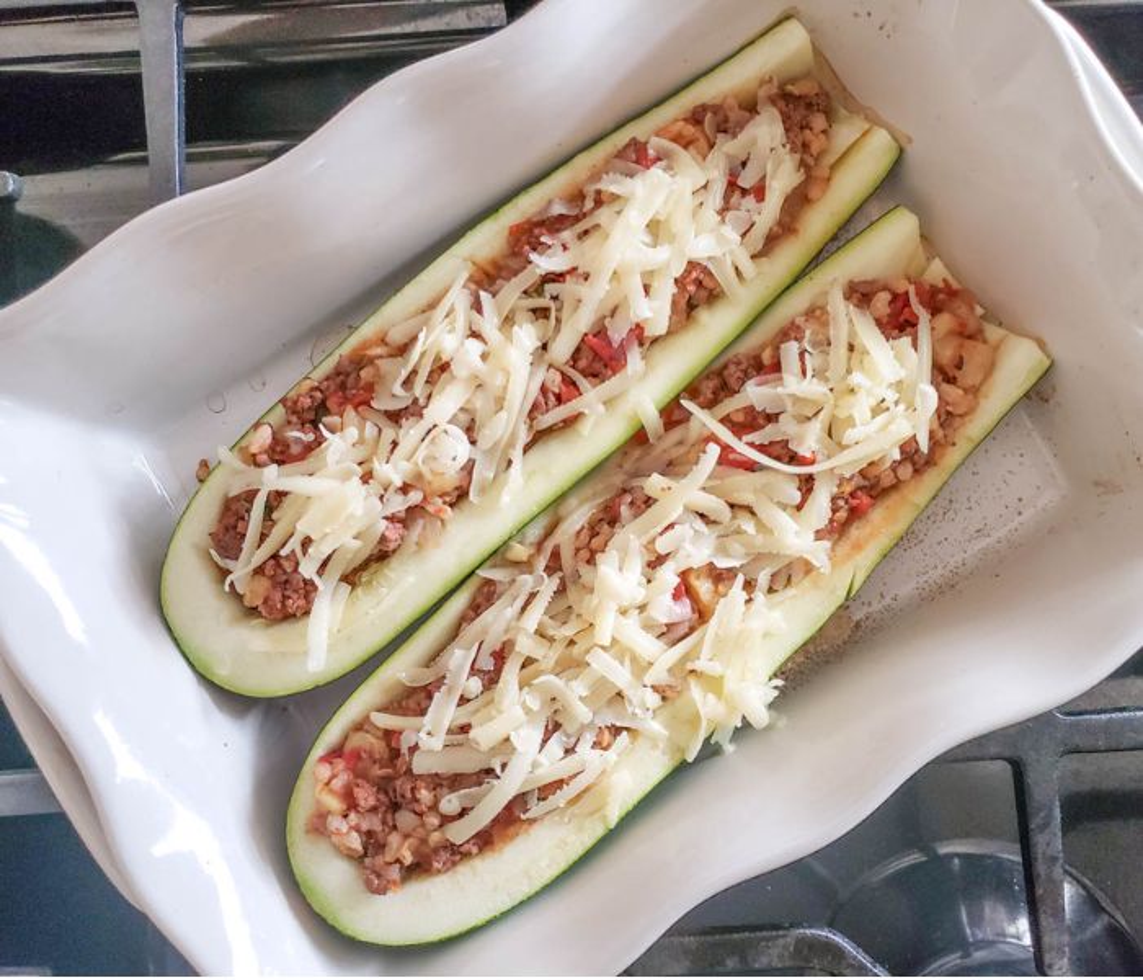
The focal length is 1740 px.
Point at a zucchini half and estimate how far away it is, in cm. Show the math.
Pixel: (645, 757)
Opposite edges: (345, 933), (1005, 332)
Size in pixels = sqrt((1005 - 345)^2 + (933 - 332)^2) = 893 px
Actual size: about 18.5 cm
Distance = focal length * actual size / size in pixels = 1740 * 18.5 / 893 = 36.0 cm
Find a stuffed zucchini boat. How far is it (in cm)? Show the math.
Pixel: (653, 601)
Opposite edges: (327, 915), (967, 294)
Size in pixels = sqrt((967 - 327)^2 + (915 - 294)^2) = 892 px
Actual size: about 18.5 cm
Distance = focal length * actual size / size in pixels = 1740 * 18.5 / 892 = 36.1 cm
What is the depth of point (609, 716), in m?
0.359
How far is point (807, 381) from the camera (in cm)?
36.1
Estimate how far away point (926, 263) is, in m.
0.386
